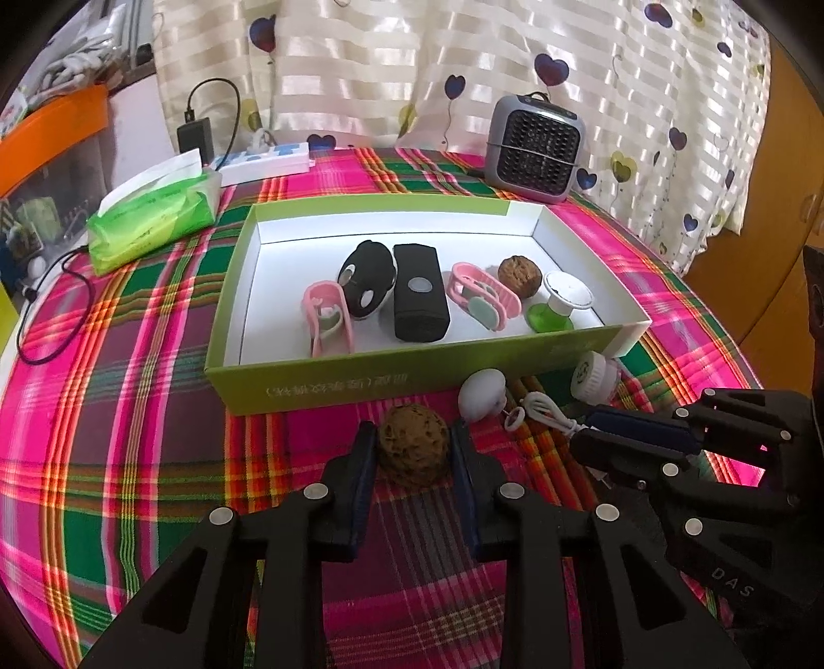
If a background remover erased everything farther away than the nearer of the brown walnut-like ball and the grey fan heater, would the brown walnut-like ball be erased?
No.
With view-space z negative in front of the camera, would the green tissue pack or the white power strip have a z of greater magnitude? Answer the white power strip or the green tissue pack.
The white power strip.
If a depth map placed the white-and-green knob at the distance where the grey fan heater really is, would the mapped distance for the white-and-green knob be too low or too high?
Too high.
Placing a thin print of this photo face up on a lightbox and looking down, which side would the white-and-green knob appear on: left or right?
Right.
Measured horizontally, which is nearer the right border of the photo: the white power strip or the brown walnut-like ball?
The brown walnut-like ball.
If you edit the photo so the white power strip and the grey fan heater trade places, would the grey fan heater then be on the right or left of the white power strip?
Left.
